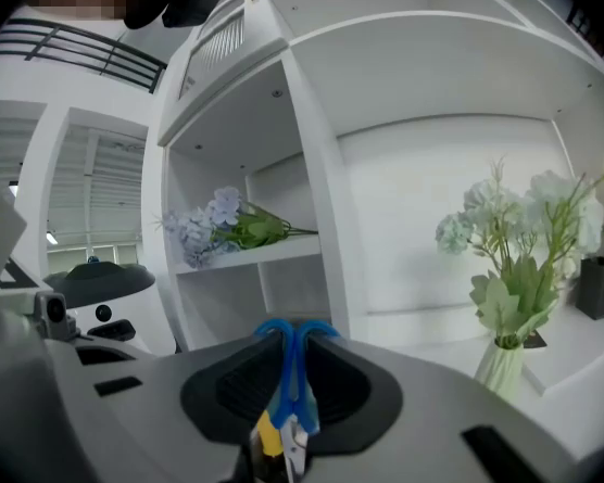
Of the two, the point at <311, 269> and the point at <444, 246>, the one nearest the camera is the point at <444, 246>.
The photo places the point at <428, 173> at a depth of 12 inches.
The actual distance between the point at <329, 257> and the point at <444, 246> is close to 5 inches.
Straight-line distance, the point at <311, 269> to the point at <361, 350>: 13 inches.
